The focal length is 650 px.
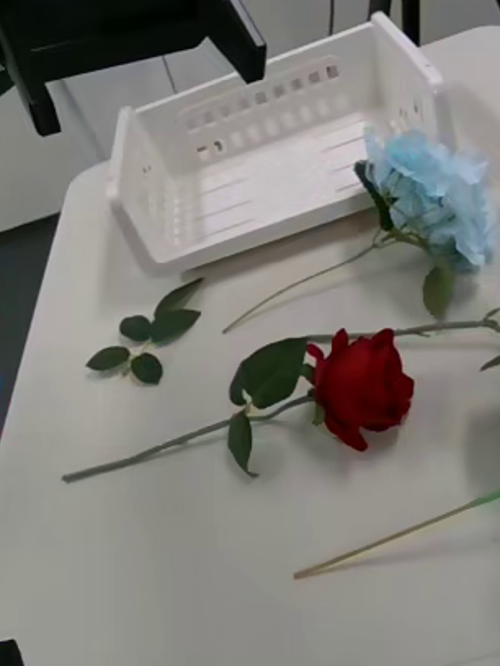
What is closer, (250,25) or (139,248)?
(250,25)

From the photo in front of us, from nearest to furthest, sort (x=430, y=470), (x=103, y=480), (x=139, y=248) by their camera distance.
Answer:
(x=430, y=470) → (x=103, y=480) → (x=139, y=248)

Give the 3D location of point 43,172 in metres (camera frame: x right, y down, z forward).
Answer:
(-0.829, -0.648, 2.660)

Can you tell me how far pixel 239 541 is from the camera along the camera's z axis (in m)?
0.466

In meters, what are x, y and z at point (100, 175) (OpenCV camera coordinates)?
(-0.236, -0.250, 1.044)

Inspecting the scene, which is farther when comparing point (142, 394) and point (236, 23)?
point (142, 394)

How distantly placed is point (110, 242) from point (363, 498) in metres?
0.548

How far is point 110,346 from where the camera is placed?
69.8cm

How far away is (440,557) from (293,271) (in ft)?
1.173

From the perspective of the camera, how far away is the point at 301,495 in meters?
0.475

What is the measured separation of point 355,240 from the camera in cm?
68.5

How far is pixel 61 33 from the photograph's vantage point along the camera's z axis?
12.14 inches

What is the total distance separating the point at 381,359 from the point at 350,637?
19.0 cm

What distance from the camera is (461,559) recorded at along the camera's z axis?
397 millimetres

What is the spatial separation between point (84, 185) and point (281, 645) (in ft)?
2.685

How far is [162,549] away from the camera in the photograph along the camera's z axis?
1.593 ft

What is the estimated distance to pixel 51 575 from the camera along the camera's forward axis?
50.4 centimetres

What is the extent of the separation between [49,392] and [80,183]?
0.482 metres

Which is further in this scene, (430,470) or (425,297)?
(425,297)

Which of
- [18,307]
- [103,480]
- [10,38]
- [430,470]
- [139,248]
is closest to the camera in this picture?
[10,38]

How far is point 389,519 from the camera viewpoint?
1.426 feet

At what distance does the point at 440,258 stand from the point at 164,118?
1.470 ft

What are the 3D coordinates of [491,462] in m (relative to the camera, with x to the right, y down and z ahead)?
(0.169, 0.091, 0.438)
